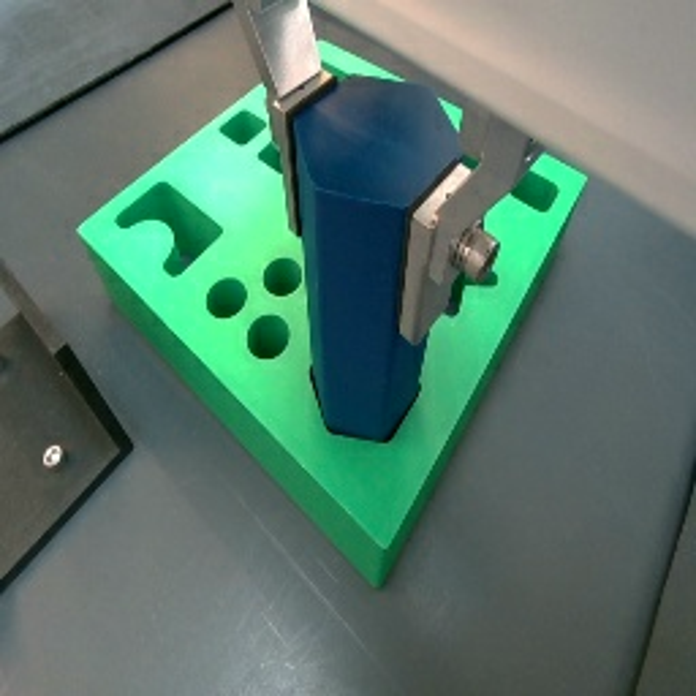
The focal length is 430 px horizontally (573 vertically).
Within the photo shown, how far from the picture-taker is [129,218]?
26.3 cm

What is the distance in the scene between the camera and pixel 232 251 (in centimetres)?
24.4

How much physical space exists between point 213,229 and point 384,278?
0.541 feet

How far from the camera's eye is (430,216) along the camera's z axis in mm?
115

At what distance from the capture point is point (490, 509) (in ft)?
0.741

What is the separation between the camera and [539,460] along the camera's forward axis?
23.8 centimetres

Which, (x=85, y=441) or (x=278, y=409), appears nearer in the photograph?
(x=278, y=409)

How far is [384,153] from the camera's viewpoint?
126 mm

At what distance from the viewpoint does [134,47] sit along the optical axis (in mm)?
441

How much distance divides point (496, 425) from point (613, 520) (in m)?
0.068

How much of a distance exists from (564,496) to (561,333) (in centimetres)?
8.8

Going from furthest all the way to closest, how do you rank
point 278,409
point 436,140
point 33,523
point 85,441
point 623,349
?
point 623,349, point 85,441, point 33,523, point 278,409, point 436,140

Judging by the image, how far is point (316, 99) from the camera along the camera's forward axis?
0.139m

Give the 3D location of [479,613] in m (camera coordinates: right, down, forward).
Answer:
(0.067, 0.096, 0.203)

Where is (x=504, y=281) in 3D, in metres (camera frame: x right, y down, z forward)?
(0.090, -0.027, 0.233)

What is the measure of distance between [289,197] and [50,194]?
0.993 feet

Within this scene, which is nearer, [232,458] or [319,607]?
[319,607]

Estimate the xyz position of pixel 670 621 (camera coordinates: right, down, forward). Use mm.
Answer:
(149, 92, 190)

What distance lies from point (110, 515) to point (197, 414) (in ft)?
0.196

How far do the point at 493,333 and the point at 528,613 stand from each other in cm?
10.3

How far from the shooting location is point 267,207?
0.261 metres

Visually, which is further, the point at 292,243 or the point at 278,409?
the point at 292,243

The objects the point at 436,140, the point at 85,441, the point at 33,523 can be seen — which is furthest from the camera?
the point at 85,441
